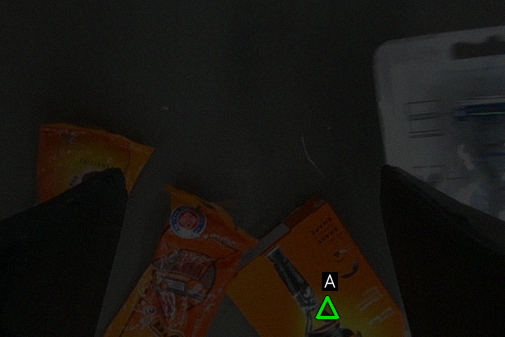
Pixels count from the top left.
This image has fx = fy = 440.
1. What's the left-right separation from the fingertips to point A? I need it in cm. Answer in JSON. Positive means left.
{"left_cm": -6.0}
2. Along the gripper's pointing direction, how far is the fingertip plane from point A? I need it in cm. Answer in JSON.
{"value_cm": 2.7}
